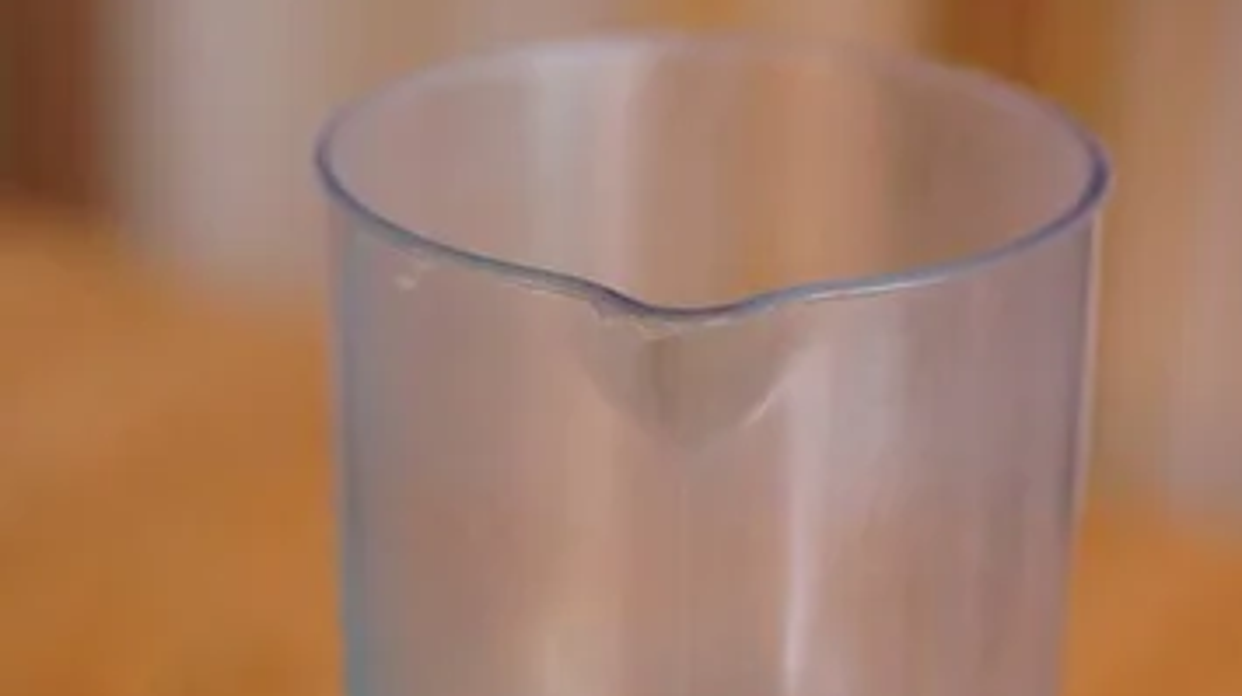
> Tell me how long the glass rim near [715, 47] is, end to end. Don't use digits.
ninety-one millimetres
